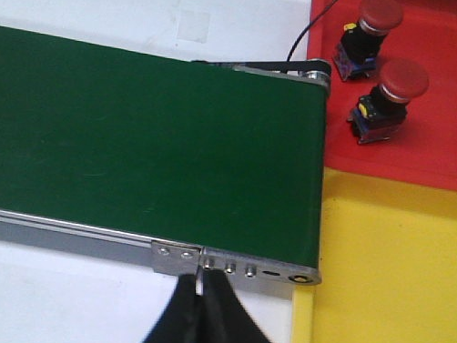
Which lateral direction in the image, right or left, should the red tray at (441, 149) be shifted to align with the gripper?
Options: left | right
left
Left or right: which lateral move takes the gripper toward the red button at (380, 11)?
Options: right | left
right
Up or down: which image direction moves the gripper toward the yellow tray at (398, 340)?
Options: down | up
down
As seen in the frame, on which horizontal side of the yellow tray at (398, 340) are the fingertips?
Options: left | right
left
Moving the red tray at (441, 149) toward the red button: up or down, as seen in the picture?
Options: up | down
up
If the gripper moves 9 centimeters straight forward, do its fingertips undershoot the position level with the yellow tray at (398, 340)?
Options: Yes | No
Yes
